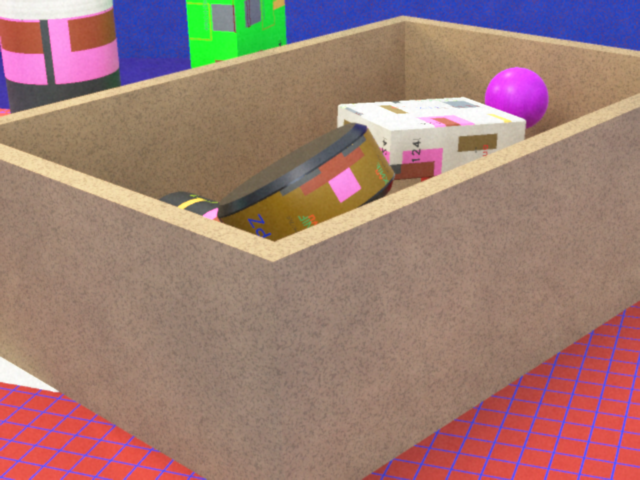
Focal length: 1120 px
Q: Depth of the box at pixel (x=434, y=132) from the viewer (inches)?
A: 23.6
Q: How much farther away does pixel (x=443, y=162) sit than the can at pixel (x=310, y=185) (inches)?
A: 4.1
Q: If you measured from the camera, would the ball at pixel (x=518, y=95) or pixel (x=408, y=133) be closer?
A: pixel (x=408, y=133)
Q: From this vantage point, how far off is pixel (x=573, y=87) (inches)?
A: 28.9
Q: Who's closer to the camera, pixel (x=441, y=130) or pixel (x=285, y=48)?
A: pixel (x=441, y=130)
